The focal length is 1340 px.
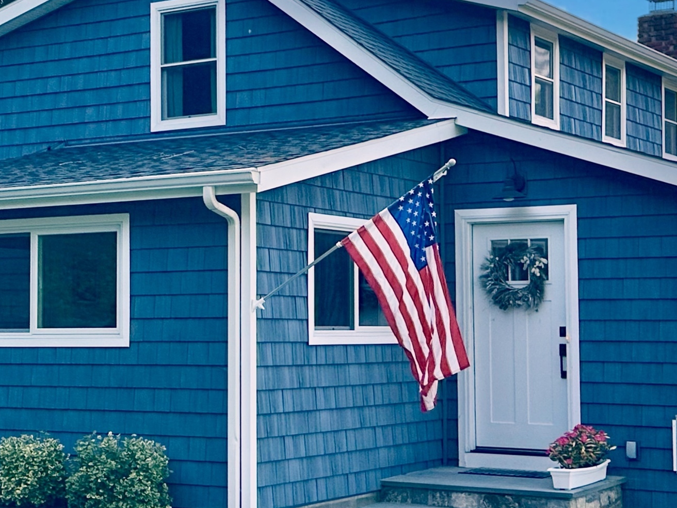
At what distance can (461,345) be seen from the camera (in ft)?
35.1

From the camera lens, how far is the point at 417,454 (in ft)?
42.0

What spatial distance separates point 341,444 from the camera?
11.6 m

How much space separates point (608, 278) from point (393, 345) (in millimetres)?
2066

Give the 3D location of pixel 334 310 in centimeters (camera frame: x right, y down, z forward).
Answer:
(-4, 49, 1176)

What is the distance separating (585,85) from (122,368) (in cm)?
787

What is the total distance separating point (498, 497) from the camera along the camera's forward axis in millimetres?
11490

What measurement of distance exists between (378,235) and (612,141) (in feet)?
26.2

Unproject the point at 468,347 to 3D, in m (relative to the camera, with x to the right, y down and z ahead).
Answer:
(1.27, 0.91, 13.31)

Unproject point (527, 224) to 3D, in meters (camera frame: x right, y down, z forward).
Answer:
(1.81, -0.29, 13.00)

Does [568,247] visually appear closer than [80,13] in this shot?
Yes

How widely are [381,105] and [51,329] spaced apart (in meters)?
4.06

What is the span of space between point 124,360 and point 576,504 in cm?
394

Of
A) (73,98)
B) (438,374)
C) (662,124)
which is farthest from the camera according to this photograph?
(662,124)

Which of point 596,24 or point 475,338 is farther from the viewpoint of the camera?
point 596,24

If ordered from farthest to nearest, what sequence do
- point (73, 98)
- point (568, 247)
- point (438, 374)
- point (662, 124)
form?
1. point (662, 124)
2. point (73, 98)
3. point (568, 247)
4. point (438, 374)

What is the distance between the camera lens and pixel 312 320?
11.4 meters

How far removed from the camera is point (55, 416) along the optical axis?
1164 cm

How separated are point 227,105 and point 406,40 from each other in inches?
87.2

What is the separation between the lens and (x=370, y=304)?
12.2 metres

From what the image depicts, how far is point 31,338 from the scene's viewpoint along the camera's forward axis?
11.8 metres

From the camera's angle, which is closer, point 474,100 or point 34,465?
point 34,465

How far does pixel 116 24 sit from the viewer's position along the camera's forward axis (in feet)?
49.3
